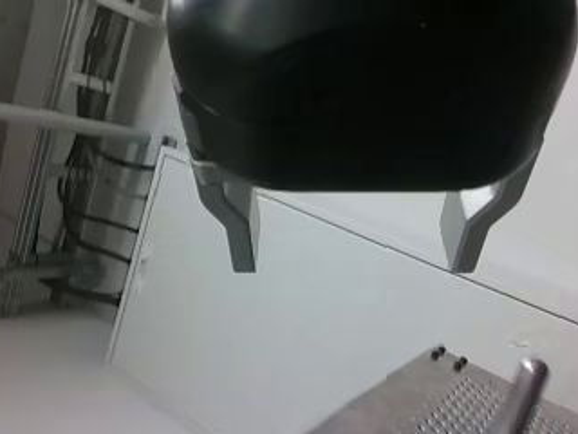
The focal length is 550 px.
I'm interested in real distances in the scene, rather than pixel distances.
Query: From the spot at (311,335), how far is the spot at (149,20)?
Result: Taking depth into account, the spot at (311,335) and the spot at (149,20) are 122 centimetres apart.
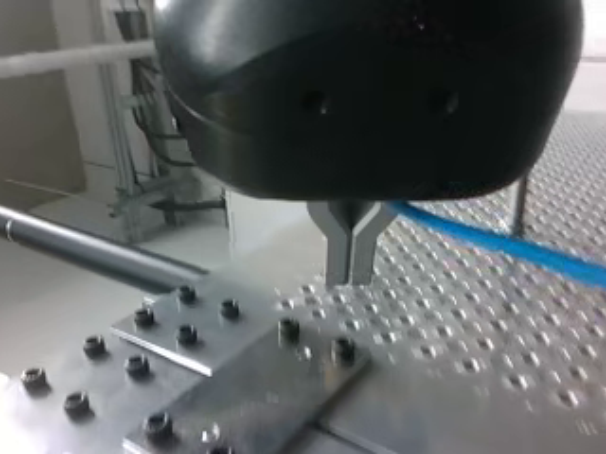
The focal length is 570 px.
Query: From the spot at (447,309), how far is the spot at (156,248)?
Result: Taking depth into account, the spot at (447,309) and the spot at (156,248) are 187 centimetres apart.
